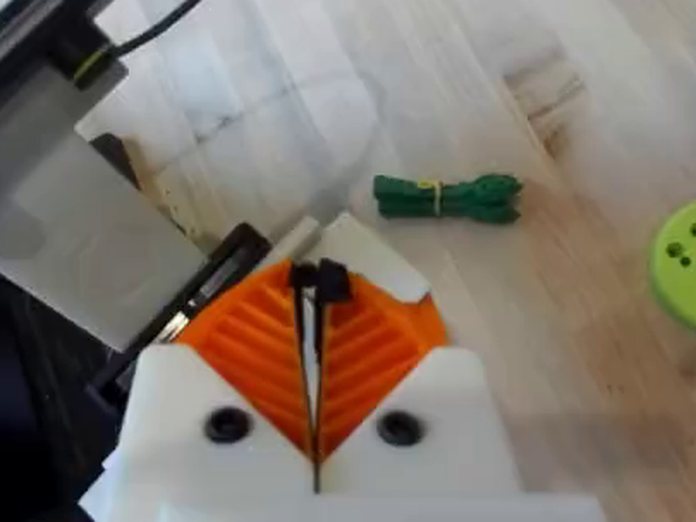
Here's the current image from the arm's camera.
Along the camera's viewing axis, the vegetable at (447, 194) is 17.1 inches out.
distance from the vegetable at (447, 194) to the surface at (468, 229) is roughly 1.3 inches
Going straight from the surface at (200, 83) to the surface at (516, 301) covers 11.9 inches.
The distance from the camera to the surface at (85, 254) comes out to 8.8 inches.
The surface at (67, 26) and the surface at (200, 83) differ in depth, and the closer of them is the surface at (67, 26).
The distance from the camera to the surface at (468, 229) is 17.7 inches.
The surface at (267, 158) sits 19.2 inches from the camera.
